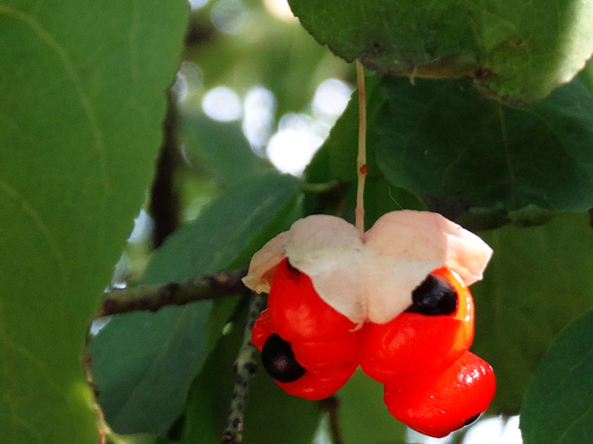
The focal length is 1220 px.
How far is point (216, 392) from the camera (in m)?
0.09
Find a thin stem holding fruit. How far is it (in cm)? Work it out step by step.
Position in the image: (360, 149)
Edge pixels: (359, 60), (360, 233)
Size in pixels = √((360 − 359)² + (233 − 60)²) = 173 px
True size ≈ 1.0 cm
Depth = focal length × true size / size in pixels = 1220 × 1.0 / 173 = 7.1 cm
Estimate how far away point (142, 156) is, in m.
0.06
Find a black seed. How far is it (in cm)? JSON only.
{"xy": [280, 360], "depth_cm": 6.9}
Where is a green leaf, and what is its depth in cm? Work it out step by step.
Position in the image: (179, 332)
Edge pixels: (110, 424), (269, 171)
Size in pixels = √((269 − 110)² + (424 − 171)²) = 299 px
True size ≈ 2.3 cm
Depth = focal length × true size / size in pixels = 1220 × 2.3 / 299 = 9.4 cm
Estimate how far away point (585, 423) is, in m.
0.07
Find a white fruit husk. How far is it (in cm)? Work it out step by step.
Position in the image: (370, 259)
Edge pixels: (249, 269), (491, 253)
Size in pixels = √((491 − 249)² + (269 − 253)²) = 243 px
True size ≈ 1.3 cm
Depth = focal length × true size / size in pixels = 1220 × 1.3 / 243 = 6.5 cm
